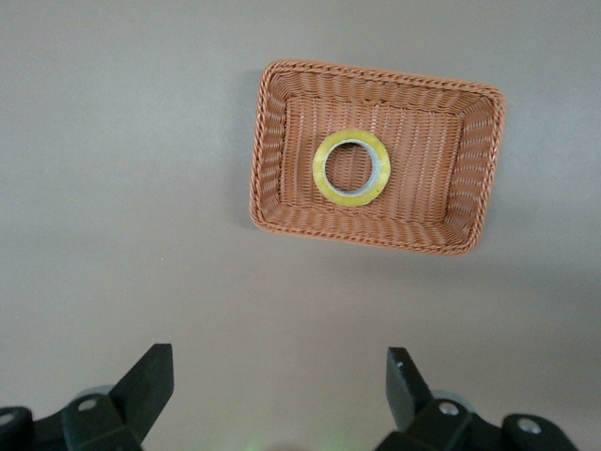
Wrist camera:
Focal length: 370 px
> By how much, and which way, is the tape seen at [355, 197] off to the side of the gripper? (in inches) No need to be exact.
For the tape seen at [355, 197]: 4 in right.
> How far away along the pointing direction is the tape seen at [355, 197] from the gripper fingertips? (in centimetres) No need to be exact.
Still 40 cm.
